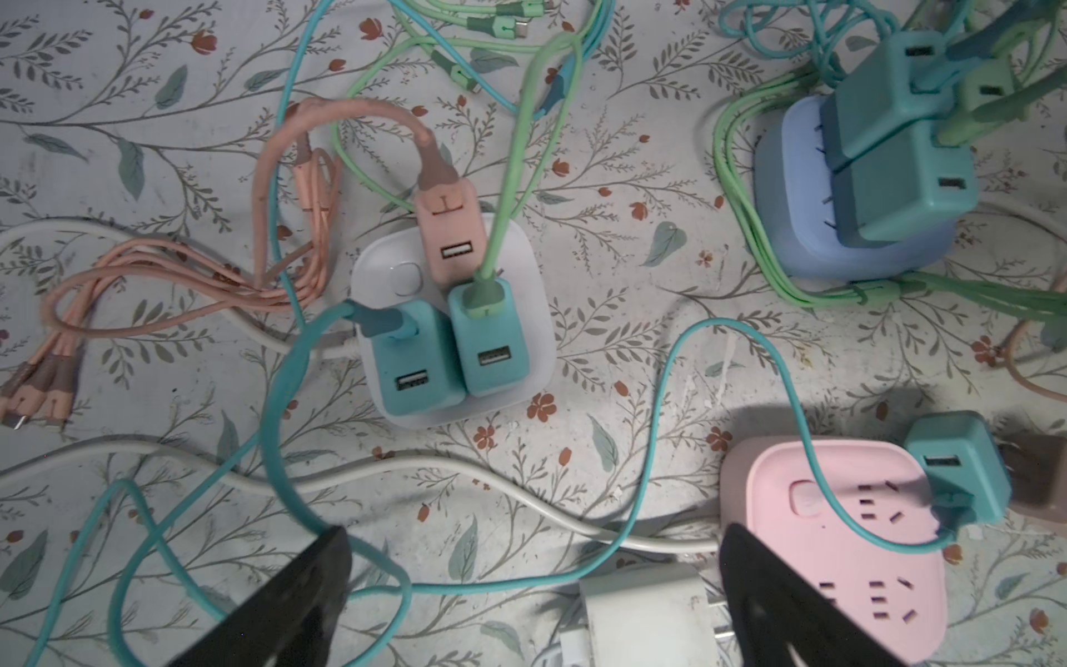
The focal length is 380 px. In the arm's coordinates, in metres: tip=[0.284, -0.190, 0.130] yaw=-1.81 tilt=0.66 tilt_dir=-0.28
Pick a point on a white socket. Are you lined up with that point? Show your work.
White socket: at (534, 323)
Going straight down, the gripper lands at: (522, 473)
Offset right in the picture ≈ 0.005 m
Offset up in the picture ≈ 0.074 m
Picture right, in the arm's axes = (cos(yaw), sin(yaw)) = (cos(-1.81), sin(-1.81)) = (-0.237, -0.972)
Picture up, in the arm's axes = (-sin(yaw), cos(yaw)) = (0.972, -0.237)
Move = offset right × picture right + offset up × picture up = 0.005 × (-0.237, -0.972) + 0.074 × (0.972, -0.237) = (0.071, -0.022) m
Target = tip + move = (0.284, -0.190) + (0.071, -0.022) = (0.355, -0.212) m
Length of the move = √(0.071² + (-0.022)²) = 0.074 m
Lined up (within 0.02 m)? 0.074 ≥ 0.02, so no
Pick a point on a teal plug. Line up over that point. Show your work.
Teal plug: at (959, 473)
Going straight down, the gripper lands at: (522, 473)
Offset right in the picture ≈ 0.213 m
Offset up in the picture ≈ 0.004 m
Picture right, in the arm's axes = (cos(yaw), sin(yaw)) = (cos(-1.81), sin(-1.81)) = (-0.237, -0.972)
Picture up, in the arm's axes = (-sin(yaw), cos(yaw)) = (0.972, -0.237)
Move = offset right × picture right + offset up × picture up = 0.213 × (-0.237, -0.972) + 0.004 × (0.972, -0.237) = (-0.047, -0.208) m
Target = tip + move = (0.284, -0.190) + (-0.047, -0.208) = (0.237, -0.398) m
Length of the move = √((-0.047)² + (-0.208)²) = 0.213 m
Lined up before the move (within 0.02 m)? 0.213 ≥ 0.02, so no
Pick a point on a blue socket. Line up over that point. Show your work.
Blue socket: at (809, 231)
Going straight down, the gripper lands at: (522, 473)
Offset right in the picture ≈ 0.157 m
Offset up in the picture ≈ 0.124 m
Picture right, in the arm's axes = (cos(yaw), sin(yaw)) = (cos(-1.81), sin(-1.81)) = (-0.237, -0.972)
Picture up, in the arm's axes = (-sin(yaw), cos(yaw)) = (0.972, -0.237)
Move = offset right × picture right + offset up × picture up = 0.157 × (-0.237, -0.972) + 0.124 × (0.972, -0.237) = (0.083, -0.182) m
Target = tip + move = (0.284, -0.190) + (0.083, -0.182) = (0.367, -0.372) m
Length of the move = √(0.083² + (-0.182)²) = 0.200 m
Lined up before the move (within 0.02 m)? 0.200 ≥ 0.02, so no
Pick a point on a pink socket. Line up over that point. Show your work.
Pink socket: at (831, 554)
Going straight down, the gripper lands at: (522, 473)
Offset right in the picture ≈ 0.150 m
Offset up in the picture ≈ -0.032 m
Picture right, in the arm's axes = (cos(yaw), sin(yaw)) = (cos(-1.81), sin(-1.81)) = (-0.237, -0.972)
Picture up, in the arm's axes = (-sin(yaw), cos(yaw)) = (0.972, -0.237)
Move = offset right × picture right + offset up × picture up = 0.150 × (-0.237, -0.972) + (-0.032) × (0.972, -0.237) = (-0.067, -0.138) m
Target = tip + move = (0.284, -0.190) + (-0.067, -0.138) = (0.217, -0.328) m
Length of the move = √((-0.067)² + (-0.138)²) = 0.153 m
Lined up before the move (within 0.02 m)? 0.153 ≥ 0.02, so no
